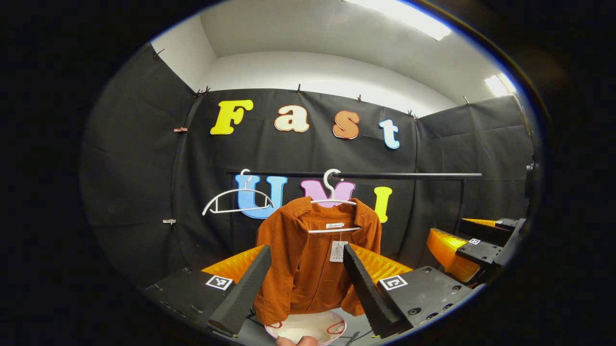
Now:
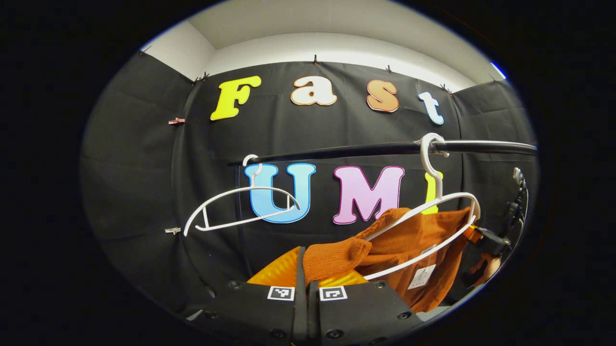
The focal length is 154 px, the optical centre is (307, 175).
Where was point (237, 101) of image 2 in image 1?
[232, 120]
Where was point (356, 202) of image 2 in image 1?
hidden
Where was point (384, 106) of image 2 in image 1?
[345, 134]
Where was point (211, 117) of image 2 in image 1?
[211, 131]
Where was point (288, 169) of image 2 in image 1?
[268, 179]
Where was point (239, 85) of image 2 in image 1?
[235, 107]
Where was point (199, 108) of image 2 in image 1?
[200, 121]
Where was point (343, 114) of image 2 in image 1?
[312, 139]
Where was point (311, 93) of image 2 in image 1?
[290, 121]
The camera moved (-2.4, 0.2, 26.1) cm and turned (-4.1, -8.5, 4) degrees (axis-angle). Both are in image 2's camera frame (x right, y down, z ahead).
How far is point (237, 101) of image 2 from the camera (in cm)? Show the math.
Match in image 1: (232, 120)
Lens distortion: too large to triangulate
Depth by eye ≈ 69.7 cm
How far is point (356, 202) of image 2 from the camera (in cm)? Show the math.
Match in image 1: hidden, so can't triangulate
Depth by eye ≈ 63.3 cm
